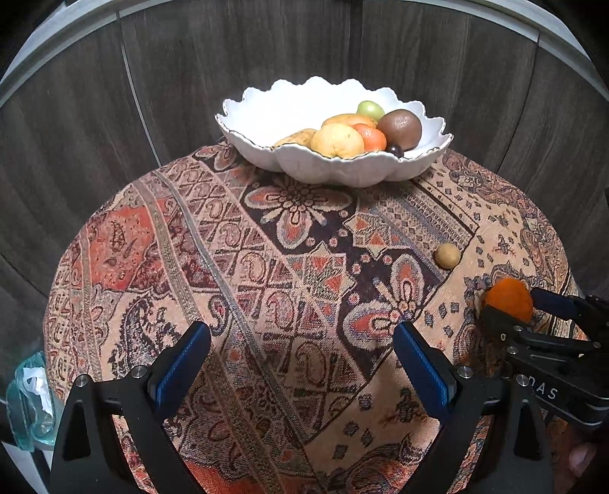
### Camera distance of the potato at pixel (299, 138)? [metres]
0.240 meters

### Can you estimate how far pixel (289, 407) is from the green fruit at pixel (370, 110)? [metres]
0.353 meters

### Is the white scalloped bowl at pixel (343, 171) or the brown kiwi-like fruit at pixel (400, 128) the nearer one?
the white scalloped bowl

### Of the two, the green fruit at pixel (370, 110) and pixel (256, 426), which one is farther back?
the green fruit at pixel (370, 110)

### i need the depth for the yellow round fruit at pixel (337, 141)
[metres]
0.196 meters

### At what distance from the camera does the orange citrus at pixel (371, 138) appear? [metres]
0.233 meters

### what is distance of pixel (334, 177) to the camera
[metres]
0.193 meters

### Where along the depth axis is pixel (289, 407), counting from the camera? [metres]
0.119 meters

